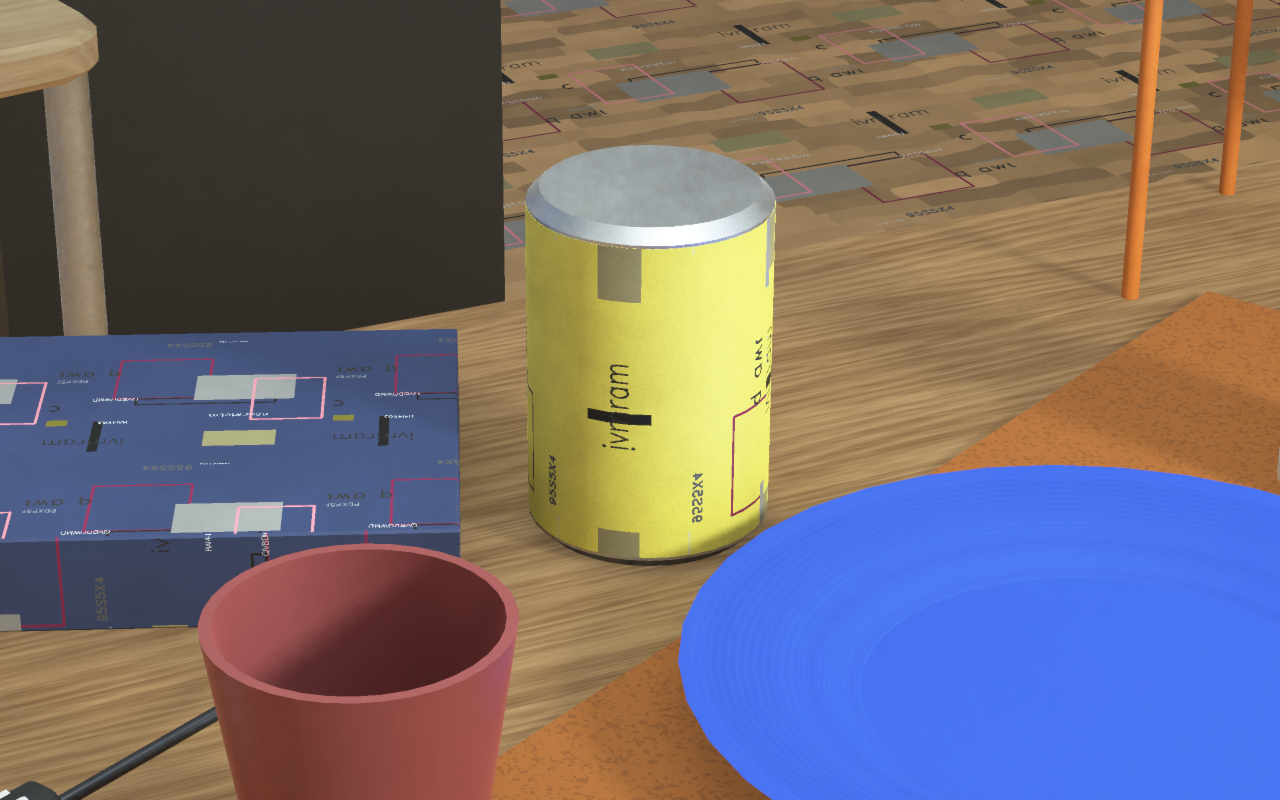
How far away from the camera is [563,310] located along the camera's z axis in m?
0.881

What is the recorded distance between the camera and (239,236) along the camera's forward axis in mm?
2385

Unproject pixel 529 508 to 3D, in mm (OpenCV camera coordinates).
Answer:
(-34, 34, 944)

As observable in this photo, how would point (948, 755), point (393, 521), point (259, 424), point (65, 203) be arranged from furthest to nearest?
point (65, 203)
point (259, 424)
point (393, 521)
point (948, 755)

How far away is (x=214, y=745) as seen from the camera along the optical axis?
0.819 m

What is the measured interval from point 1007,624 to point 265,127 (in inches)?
61.65

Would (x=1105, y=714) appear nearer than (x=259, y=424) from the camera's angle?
Yes

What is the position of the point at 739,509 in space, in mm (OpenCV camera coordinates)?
(30, 33, 912)

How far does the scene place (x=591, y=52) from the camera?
3.218 m

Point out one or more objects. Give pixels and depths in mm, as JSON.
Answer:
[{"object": "can", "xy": [649, 352], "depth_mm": 876}]

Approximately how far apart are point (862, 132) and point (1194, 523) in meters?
2.121

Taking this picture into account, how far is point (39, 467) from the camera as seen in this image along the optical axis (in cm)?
90.1

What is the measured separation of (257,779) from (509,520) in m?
0.237

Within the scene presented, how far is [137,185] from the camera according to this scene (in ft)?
7.643

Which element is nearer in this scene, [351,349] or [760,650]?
[760,650]

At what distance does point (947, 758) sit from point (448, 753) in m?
0.160

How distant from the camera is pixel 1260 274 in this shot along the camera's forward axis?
1114mm

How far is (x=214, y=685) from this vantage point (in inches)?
27.92
